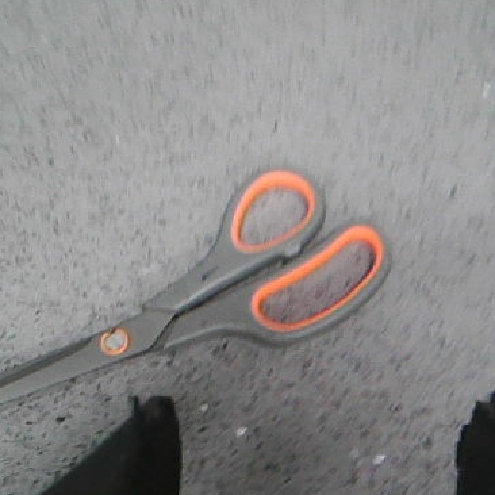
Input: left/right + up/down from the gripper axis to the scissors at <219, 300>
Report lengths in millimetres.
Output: 41 to the left, 40 down
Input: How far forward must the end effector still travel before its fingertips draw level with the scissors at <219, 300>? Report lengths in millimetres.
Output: 152
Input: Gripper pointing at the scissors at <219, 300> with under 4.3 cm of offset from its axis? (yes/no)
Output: No
